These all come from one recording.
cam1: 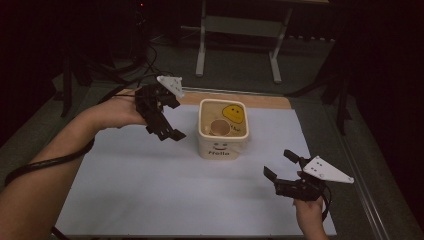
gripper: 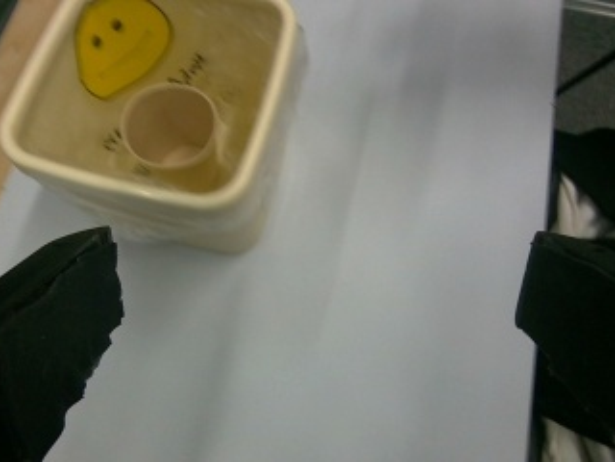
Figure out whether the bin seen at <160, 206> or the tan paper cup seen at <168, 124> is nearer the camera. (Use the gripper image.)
That would be the bin.
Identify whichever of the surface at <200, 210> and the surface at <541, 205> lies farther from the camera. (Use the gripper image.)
The surface at <541, 205> is farther.
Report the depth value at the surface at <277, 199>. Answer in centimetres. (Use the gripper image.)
I'd estimate 38.8 centimeters.
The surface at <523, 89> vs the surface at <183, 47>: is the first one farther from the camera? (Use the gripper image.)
yes
